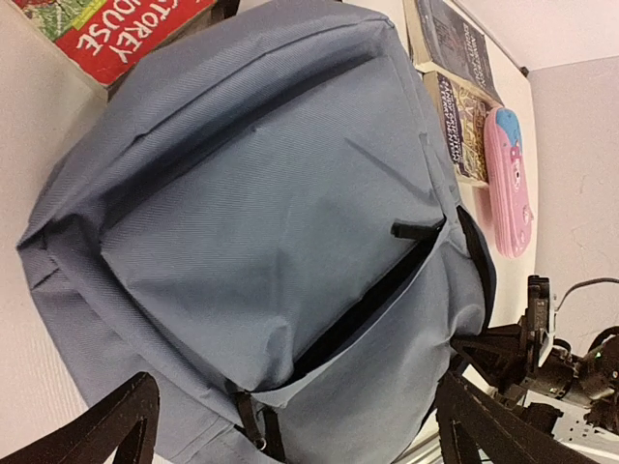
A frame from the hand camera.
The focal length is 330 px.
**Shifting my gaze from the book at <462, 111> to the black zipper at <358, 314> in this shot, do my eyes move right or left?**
left

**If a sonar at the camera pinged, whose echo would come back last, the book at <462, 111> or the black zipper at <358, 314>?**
the book

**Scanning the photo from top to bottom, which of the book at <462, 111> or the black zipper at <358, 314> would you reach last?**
the black zipper

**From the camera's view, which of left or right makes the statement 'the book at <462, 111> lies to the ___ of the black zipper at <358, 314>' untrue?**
left

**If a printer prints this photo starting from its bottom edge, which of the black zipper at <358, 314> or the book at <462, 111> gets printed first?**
the black zipper

